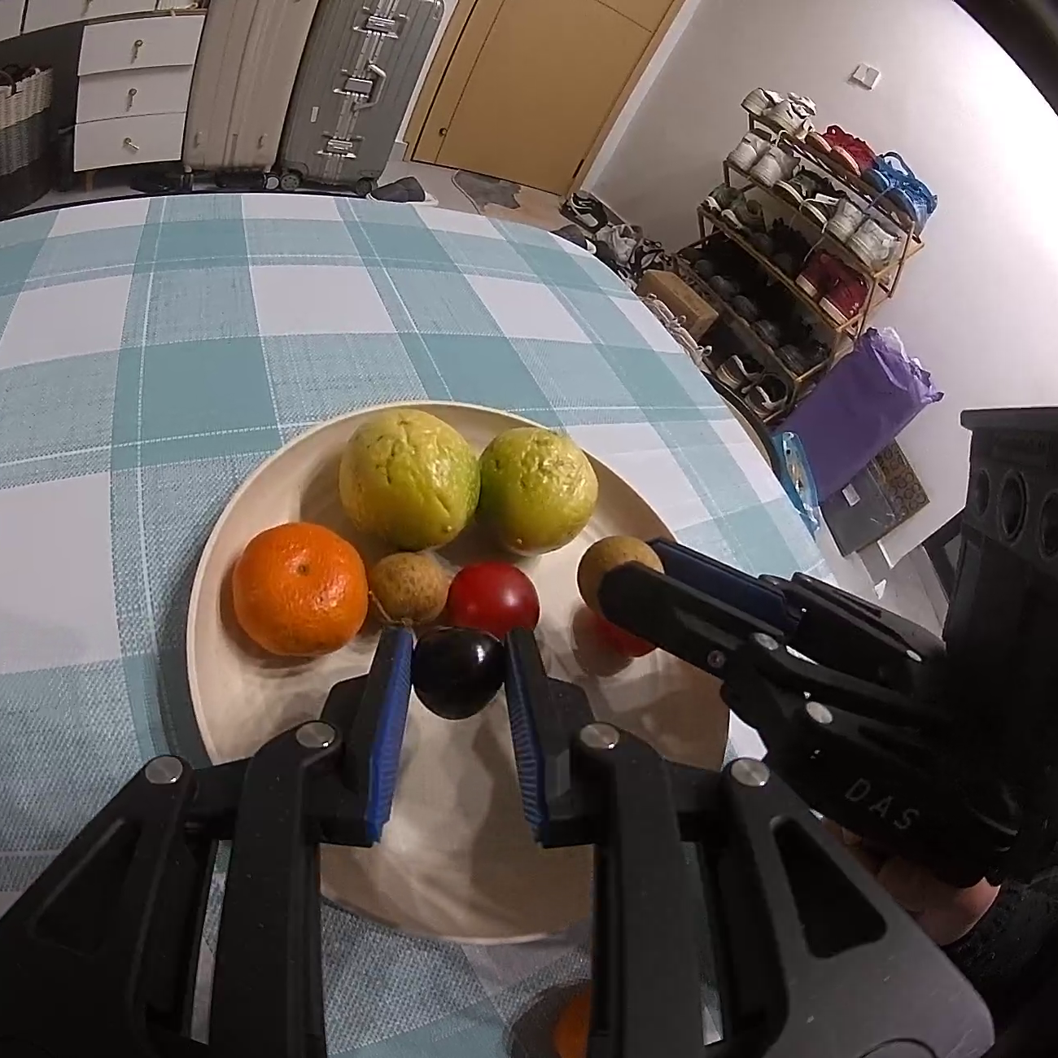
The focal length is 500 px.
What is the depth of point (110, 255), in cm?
22.6
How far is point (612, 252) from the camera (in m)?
1.676
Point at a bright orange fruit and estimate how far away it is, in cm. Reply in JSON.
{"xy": [297, 578], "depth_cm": 13.1}
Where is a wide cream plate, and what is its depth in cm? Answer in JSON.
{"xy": [455, 868], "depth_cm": 12.5}
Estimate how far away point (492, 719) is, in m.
0.160
